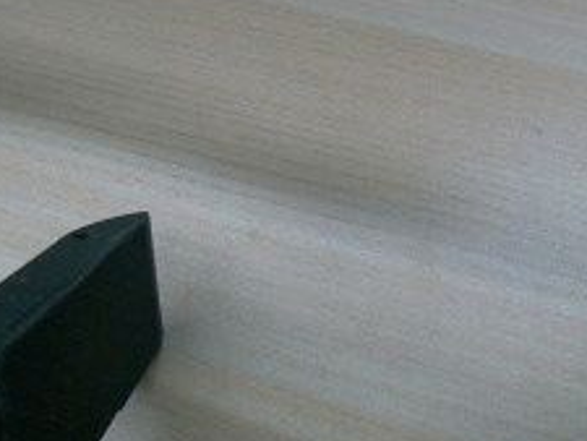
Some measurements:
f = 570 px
From the viewpoint of this photo, the point at [450, 272] is 10.2 centimeters away.
The point at [251, 90] and the point at [121, 272] sit about 6.0 centimeters from each other.
The point at [121, 272] appears at a camera distance of 7.8 centimeters.
Depth-wise, of the point at [301, 390] and the point at [251, 90], the nearer is the point at [301, 390].
Along the camera's viewing axis, the point at [90, 129] is 12.5 centimeters out.
Seen from the camera, the point at [139, 110] lies at a depth of 12.6 centimeters.
In this image, the depth of the point at [178, 50] is roughly 13.2 centimeters.
